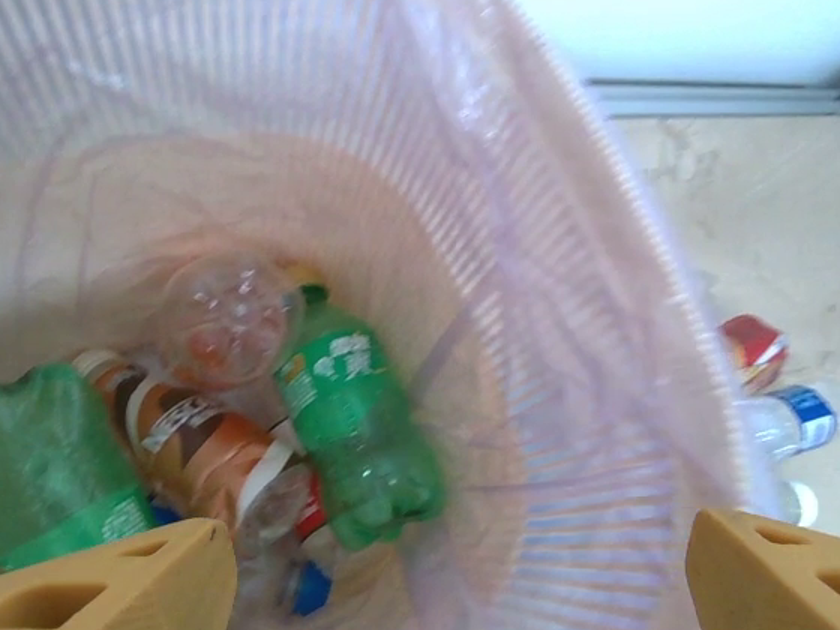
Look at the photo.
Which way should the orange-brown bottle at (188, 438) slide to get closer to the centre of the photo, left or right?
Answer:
right
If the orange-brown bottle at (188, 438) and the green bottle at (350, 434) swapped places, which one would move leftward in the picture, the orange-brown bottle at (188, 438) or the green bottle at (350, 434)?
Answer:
the green bottle
